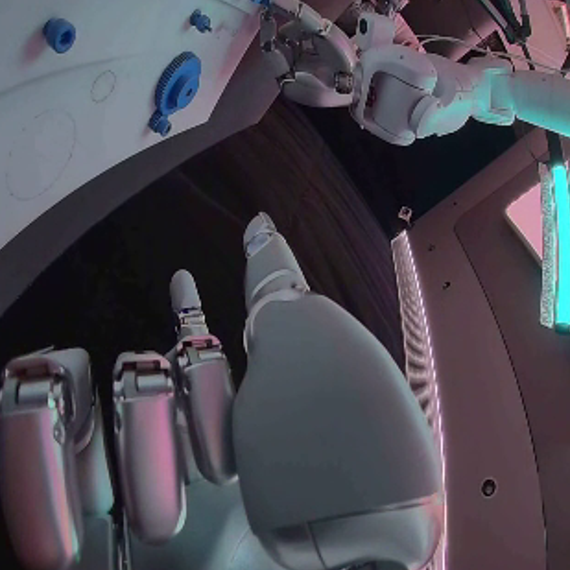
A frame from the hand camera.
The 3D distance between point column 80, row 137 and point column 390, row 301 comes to 2.31 meters.
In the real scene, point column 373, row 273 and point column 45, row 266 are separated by 2.07 meters, point to point.
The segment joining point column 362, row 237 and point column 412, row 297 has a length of 0.81 meters.
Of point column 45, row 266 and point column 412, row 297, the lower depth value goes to point column 45, row 266.
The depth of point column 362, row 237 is 2.12 meters.
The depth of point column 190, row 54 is 0.21 meters.
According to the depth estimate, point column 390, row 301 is 2.17 meters from the camera.
